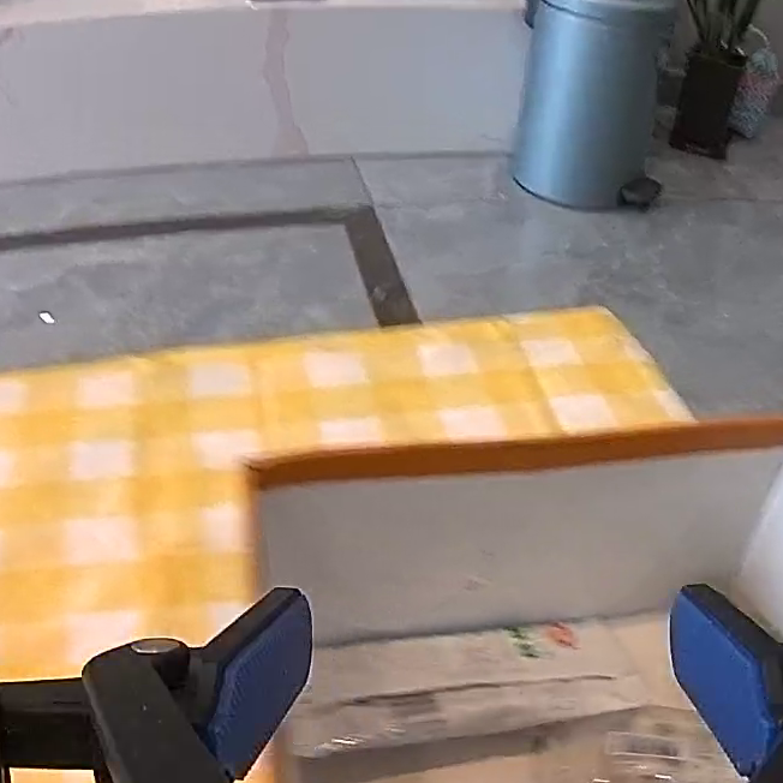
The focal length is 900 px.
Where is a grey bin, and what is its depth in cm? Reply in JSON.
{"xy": [602, 30], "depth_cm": 136.7}
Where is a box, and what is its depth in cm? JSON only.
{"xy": [401, 541], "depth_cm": 31.2}
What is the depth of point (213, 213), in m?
1.40
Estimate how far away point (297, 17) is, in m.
1.41
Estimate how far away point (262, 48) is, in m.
1.42
